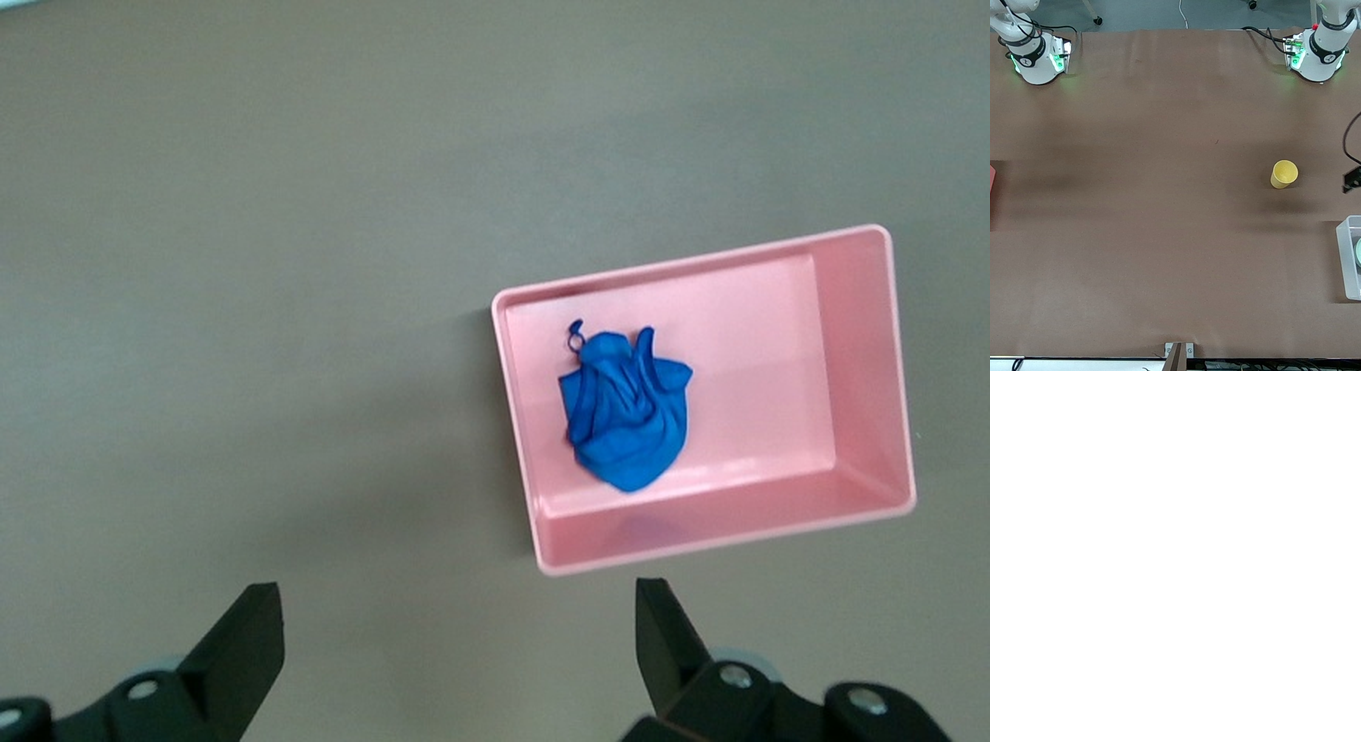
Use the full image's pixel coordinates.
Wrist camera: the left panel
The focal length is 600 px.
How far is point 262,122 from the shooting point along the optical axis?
0.550 metres

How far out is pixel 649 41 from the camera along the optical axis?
1.770 feet

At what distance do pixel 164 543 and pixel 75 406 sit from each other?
16.1 centimetres

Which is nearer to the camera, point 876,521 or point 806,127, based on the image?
point 806,127

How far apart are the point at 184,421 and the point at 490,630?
0.373 meters

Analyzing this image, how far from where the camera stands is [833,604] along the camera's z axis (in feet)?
2.003

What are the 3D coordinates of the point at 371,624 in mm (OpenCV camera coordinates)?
(-131, 260, 614)

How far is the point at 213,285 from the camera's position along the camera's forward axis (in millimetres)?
570

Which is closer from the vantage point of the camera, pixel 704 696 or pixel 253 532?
pixel 704 696

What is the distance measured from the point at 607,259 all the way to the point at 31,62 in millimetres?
558

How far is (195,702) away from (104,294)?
58.1cm

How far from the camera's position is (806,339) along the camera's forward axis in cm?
57.7

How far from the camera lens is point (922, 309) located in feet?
1.873

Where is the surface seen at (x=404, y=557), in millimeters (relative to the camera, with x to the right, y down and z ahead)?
(-95, 186, 605)

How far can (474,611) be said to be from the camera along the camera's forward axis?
2.008 feet

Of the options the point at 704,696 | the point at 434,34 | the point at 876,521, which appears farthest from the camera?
the point at 876,521

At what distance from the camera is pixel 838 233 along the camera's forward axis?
0.480 meters
